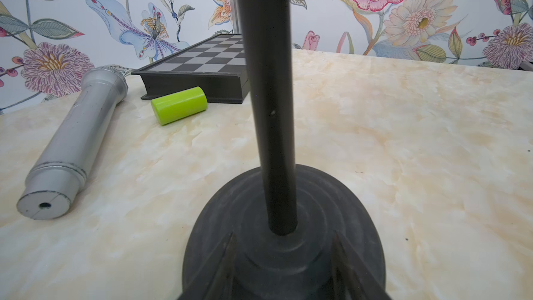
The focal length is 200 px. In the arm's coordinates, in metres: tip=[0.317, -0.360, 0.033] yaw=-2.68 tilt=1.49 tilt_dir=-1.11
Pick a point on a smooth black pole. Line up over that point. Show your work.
Smooth black pole: at (264, 40)
Spot straight below the gripper: (285, 243)
Error right in the image ≈ -0.004 m
Error up in the image ≈ 0.002 m
Image right, in the arm's axes = (cos(yaw), sin(yaw)) = (cos(-2.68), sin(-2.68)) = (-0.895, -0.445)
Image up, in the arm's axes = (-sin(yaw), cos(yaw)) = (0.445, -0.895)
Move = error right × image right + error up × image up = -0.004 × (-0.895, -0.445) + 0.002 × (0.445, -0.895) = (0.004, 0.000) m
Goal = tip + move = (0.317, -0.360) + (0.004, 0.000) = (0.321, -0.360) m
Length of the move = √(0.004² + 0.000²) = 0.004 m
Lined up before the move (within 0.02 m)? 0.004 < 0.02, so yes
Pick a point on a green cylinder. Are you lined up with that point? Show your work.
Green cylinder: at (172, 107)
Spot straight below the gripper: (285, 243)
Error right in the image ≈ -0.130 m
Error up in the image ≈ 0.157 m
Image right, in the arm's axes = (cos(yaw), sin(yaw)) = (cos(-2.68), sin(-2.68)) = (-0.895, -0.445)
Image up, in the arm's axes = (-sin(yaw), cos(yaw)) = (0.445, -0.895)
Move = error right × image right + error up × image up = -0.130 × (-0.895, -0.445) + 0.157 × (0.445, -0.895) = (0.186, -0.083) m
Goal = tip + move = (0.317, -0.360) + (0.186, -0.083) = (0.503, -0.443) m
Length of the move = √(0.186² + (-0.083)²) = 0.204 m
Lined up (within 0.02 m)? 0.204 ≥ 0.02, so no
